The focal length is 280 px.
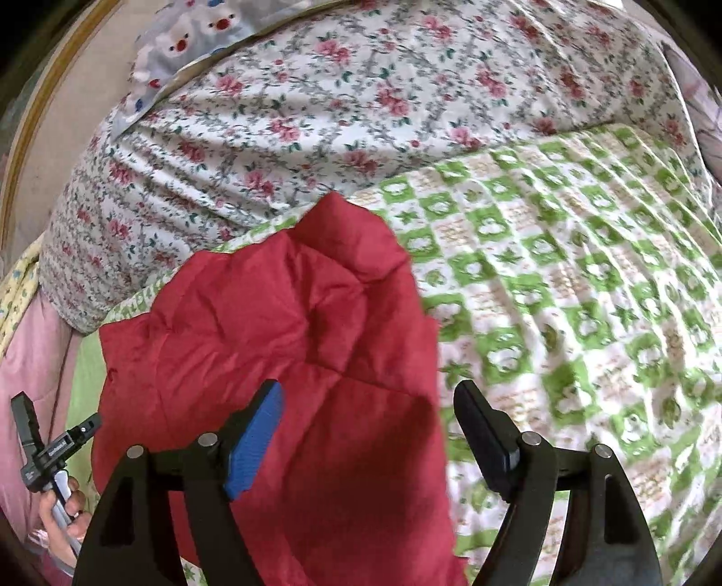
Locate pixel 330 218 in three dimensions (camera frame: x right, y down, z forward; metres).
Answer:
(-0.028, -0.070, 0.207)

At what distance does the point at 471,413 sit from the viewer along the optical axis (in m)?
0.090

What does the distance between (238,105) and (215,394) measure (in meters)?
0.356

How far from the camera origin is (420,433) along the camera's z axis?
0.119 m

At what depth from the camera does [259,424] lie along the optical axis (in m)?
0.088

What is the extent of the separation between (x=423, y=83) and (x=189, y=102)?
1.071 feet

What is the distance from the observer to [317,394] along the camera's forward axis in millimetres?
149

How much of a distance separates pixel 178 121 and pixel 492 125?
1.466ft

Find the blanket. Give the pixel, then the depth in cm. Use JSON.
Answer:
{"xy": [563, 293], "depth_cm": 19.3}

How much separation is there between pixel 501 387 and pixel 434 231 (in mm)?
182

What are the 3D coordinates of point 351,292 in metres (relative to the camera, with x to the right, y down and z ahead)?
(-0.010, -0.011, 0.192)

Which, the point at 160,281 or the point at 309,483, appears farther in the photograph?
the point at 160,281

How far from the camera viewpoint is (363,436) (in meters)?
0.128

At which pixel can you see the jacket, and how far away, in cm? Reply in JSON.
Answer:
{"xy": [270, 342], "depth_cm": 17.8}

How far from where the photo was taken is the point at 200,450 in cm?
6.4

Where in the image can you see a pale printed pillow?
[194,40]

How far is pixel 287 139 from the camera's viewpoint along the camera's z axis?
0.301m

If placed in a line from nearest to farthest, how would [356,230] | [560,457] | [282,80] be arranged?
[560,457]
[356,230]
[282,80]

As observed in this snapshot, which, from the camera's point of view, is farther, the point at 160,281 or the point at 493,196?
the point at 160,281

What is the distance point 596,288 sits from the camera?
7.04 inches
